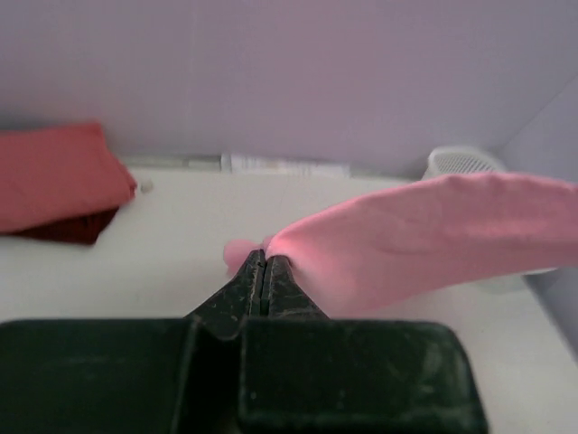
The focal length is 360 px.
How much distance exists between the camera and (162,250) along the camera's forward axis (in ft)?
2.06

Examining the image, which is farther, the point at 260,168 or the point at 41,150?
the point at 260,168

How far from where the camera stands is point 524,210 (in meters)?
0.21

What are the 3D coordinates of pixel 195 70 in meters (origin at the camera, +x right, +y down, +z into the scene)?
(-0.154, -0.267, 0.628)

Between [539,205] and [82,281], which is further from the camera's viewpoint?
[82,281]

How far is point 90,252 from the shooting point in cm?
59.1

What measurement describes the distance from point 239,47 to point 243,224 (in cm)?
32.2

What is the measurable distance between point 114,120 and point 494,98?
0.82 m

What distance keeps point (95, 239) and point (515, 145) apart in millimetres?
1005

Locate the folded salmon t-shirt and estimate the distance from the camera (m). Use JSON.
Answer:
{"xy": [54, 173], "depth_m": 0.574}

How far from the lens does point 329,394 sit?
0.03 m

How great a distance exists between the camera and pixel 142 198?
2.233 ft

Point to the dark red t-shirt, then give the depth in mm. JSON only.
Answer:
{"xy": [69, 231], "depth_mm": 579}

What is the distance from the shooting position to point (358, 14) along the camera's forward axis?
597 millimetres

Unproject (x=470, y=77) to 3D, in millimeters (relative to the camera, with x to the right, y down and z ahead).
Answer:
(397, -302, 741)

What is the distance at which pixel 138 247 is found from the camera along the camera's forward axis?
0.62 meters

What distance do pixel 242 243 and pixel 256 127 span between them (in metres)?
0.26

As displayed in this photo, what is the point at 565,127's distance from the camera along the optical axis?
2.626 ft
